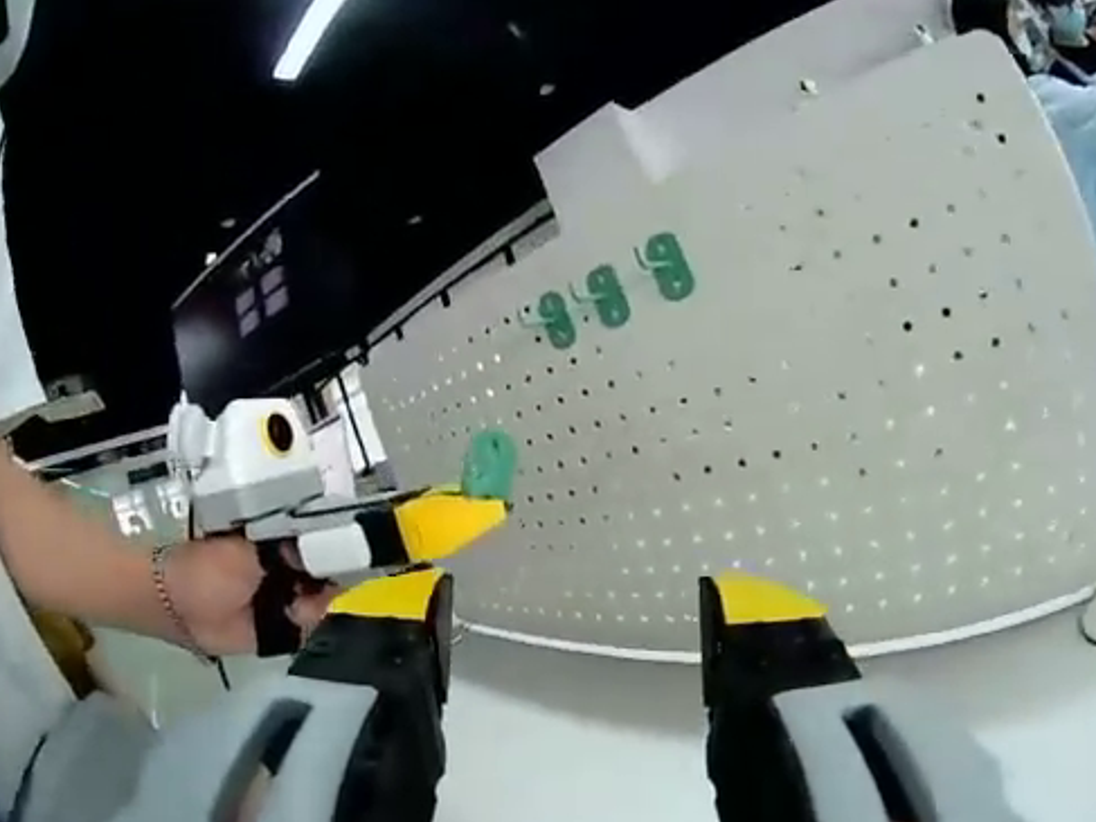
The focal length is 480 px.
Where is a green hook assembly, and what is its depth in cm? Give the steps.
Position in the image: (491, 462)
Edges: (485, 497), (495, 426)
Span in the image = √((495 - 485)² + (497 - 426)²) = 72 px
Actual span ≈ 3.3 cm
Depth = focal length · actual span / span in the image = 480 · 3.3 / 72 = 22.0 cm
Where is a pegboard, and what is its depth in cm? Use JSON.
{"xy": [878, 433], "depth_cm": 23.6}
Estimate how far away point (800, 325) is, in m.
0.258
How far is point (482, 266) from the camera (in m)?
4.429
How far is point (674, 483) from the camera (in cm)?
32.9
